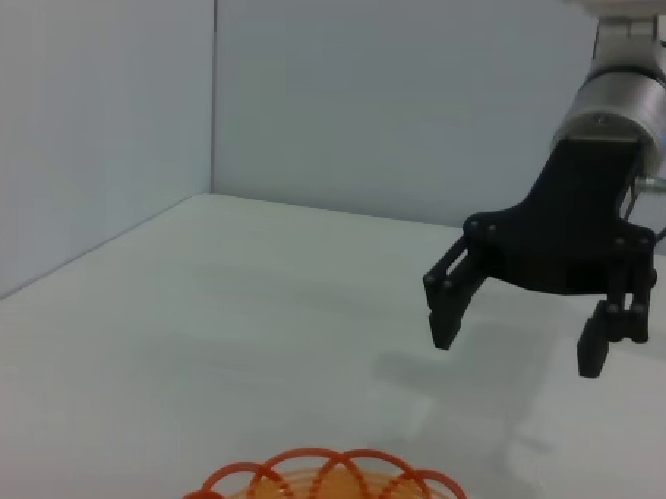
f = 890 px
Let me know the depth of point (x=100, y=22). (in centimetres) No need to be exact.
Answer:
73
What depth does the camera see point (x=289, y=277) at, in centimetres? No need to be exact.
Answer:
76
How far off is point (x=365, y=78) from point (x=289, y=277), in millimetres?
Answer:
255
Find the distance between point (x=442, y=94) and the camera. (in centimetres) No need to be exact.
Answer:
90
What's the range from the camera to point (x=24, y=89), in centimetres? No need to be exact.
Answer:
64
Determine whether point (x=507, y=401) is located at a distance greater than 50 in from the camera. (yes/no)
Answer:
no
